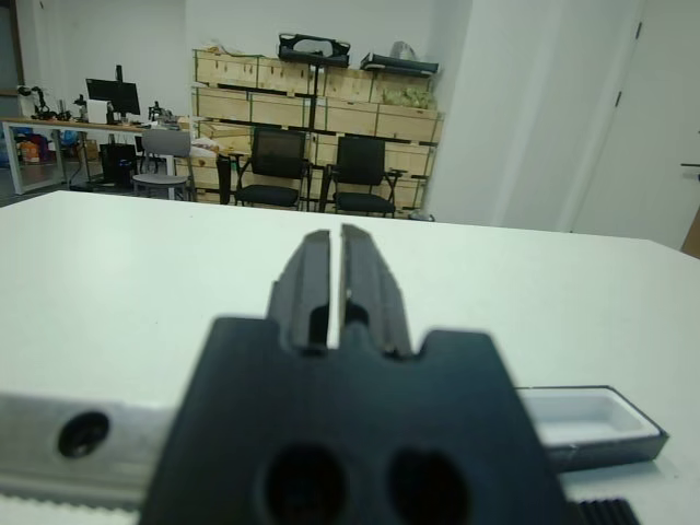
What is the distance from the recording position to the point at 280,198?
2.306 meters

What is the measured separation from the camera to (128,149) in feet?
10.689

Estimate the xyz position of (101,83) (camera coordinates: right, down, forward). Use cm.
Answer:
(-218.7, -172.1, 303.8)

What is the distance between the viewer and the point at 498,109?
2307 millimetres

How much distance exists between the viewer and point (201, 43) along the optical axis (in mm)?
2853

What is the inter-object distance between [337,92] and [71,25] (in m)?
2.994

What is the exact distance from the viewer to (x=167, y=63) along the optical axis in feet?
10.979

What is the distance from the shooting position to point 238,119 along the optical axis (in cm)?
269.3

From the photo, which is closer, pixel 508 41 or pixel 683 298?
pixel 683 298

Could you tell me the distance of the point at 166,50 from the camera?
10.836ft

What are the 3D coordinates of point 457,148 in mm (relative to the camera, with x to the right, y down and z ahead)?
(955, -874, 2428)

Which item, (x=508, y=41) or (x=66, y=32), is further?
(x=66, y=32)

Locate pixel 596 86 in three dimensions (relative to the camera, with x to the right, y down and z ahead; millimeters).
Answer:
(1829, -1221, 2177)

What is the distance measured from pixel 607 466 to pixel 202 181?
2.839 meters

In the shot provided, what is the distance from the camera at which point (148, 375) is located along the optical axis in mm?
222

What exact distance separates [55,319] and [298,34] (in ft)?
9.775

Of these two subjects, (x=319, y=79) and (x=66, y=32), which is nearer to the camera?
(x=319, y=79)

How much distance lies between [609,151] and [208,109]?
9.937 feet

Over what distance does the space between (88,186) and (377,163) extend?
2904 mm

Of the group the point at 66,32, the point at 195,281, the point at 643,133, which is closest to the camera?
the point at 195,281

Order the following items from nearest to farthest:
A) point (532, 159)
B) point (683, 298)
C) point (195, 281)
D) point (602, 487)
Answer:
point (602, 487), point (195, 281), point (683, 298), point (532, 159)

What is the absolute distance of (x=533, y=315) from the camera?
371mm

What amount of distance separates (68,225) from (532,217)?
285.1 centimetres
